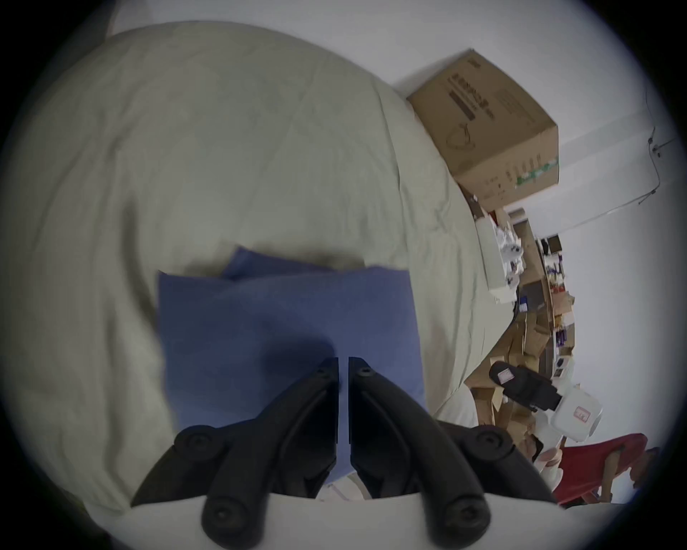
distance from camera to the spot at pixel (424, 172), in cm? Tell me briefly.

The spot at pixel (424, 172) appears at a camera distance of 41.2 centimetres.

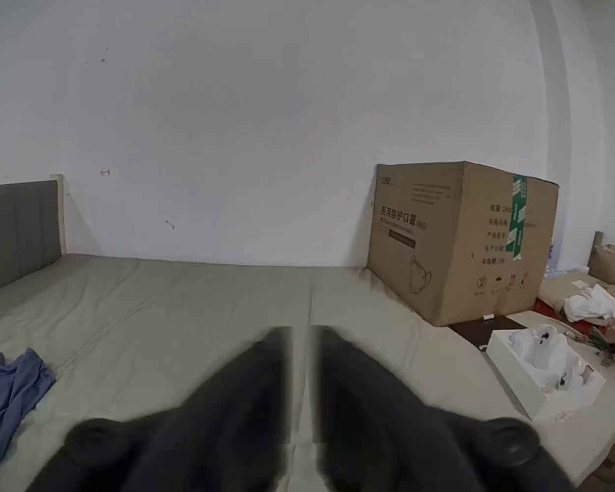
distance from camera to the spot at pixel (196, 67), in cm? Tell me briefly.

The spot at pixel (196, 67) appears at a camera distance of 97.5 centimetres.

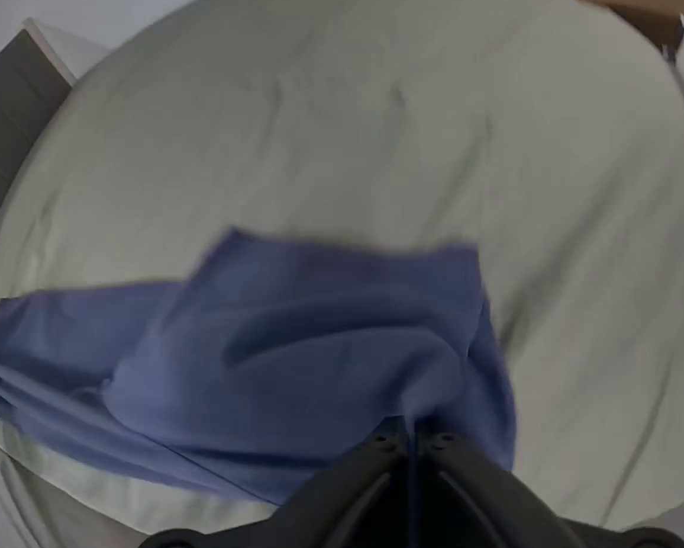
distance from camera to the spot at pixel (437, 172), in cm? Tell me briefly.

The spot at pixel (437, 172) appears at a camera distance of 20.2 centimetres.

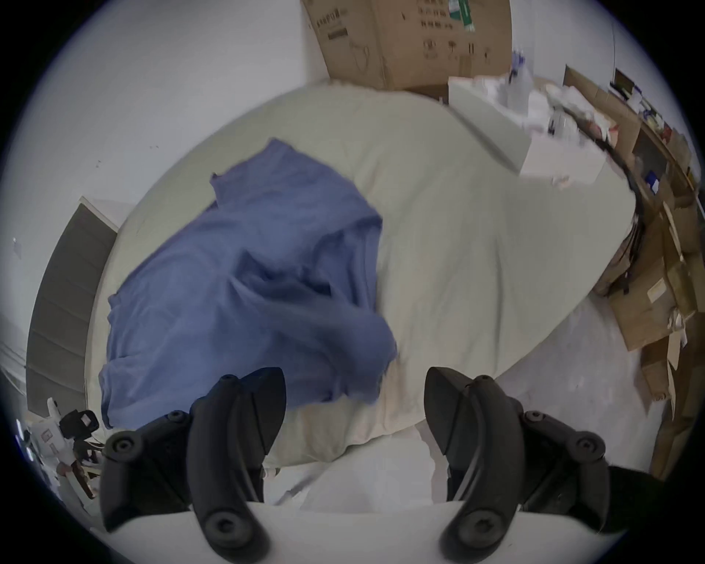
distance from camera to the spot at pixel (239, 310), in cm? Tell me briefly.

The spot at pixel (239, 310) appears at a camera distance of 21.0 centimetres.

